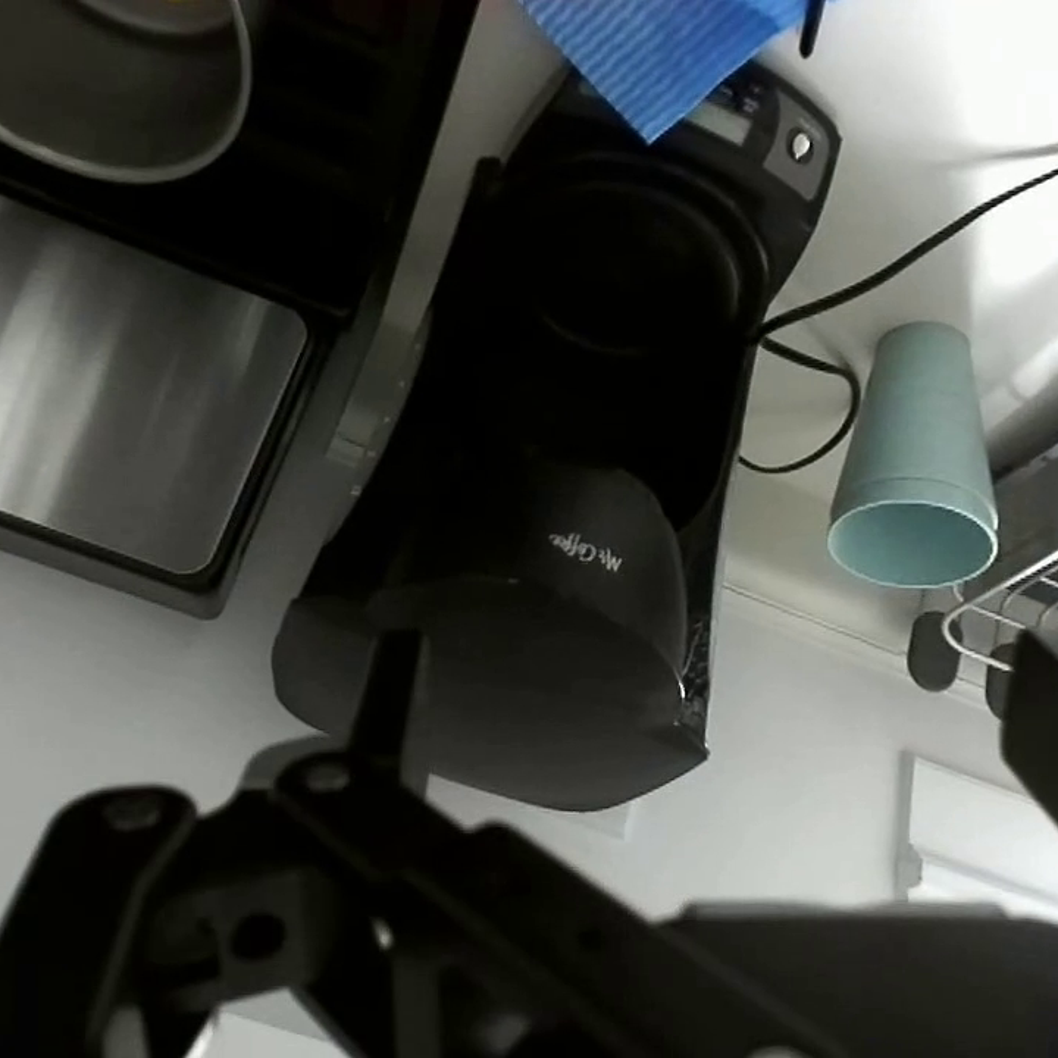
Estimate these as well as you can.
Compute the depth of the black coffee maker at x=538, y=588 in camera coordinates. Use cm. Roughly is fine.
~43 cm.
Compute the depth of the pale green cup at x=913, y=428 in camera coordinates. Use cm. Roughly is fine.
~60 cm.
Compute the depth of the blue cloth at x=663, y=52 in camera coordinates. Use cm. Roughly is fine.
~51 cm.
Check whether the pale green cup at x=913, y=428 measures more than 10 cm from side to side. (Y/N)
N.
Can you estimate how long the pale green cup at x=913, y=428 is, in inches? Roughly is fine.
~6 in.
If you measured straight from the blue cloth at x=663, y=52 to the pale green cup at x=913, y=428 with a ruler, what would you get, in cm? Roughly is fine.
~24 cm.
